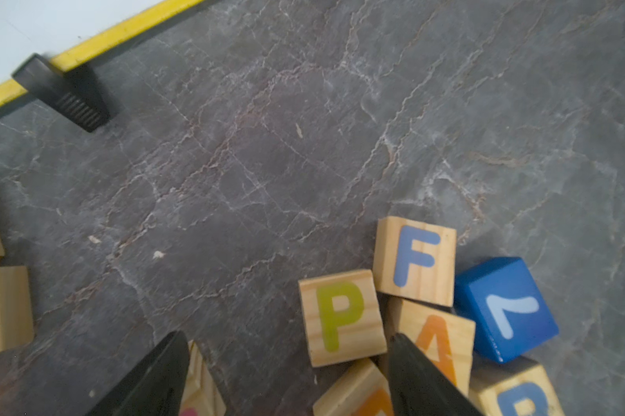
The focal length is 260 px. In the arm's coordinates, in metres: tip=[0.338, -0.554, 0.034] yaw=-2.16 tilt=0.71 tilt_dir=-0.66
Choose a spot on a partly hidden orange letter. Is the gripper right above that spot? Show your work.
Partly hidden orange letter: at (355, 409)
Spot straight below the gripper: (283, 335)
Offset right in the picture ≈ 0.027 m
Offset up in the picture ≈ -0.022 m
Picture right, in the arm's axes = (cos(yaw), sin(yaw)) = (cos(-2.16), sin(-2.16)) = (-0.556, -0.831)
Picture up, in the arm's axes = (-sin(yaw), cos(yaw)) = (0.831, -0.556)
Move = offset right · picture right + offset up · picture up = 0.027 · (-0.556, -0.831) + (-0.022) · (0.831, -0.556) = (-0.033, -0.010) m
Goal = tip + move = (0.338, -0.554) + (-0.033, -0.010) = (0.305, -0.564) m
Distance to move = √((-0.033)² + (-0.010)²) = 0.034 m
Lined up (within 0.02 m)? 0.034 ≥ 0.02, so no
